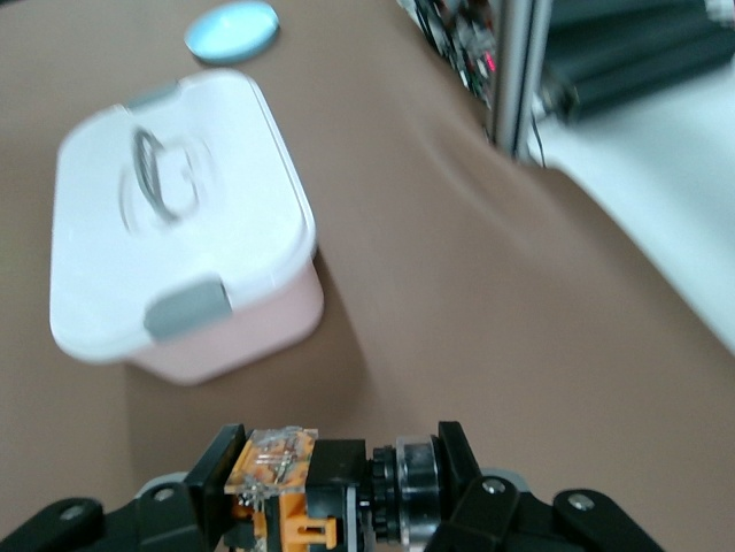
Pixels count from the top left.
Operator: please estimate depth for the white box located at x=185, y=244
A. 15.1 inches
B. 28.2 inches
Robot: A
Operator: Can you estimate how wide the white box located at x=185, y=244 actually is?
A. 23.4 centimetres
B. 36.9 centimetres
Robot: A
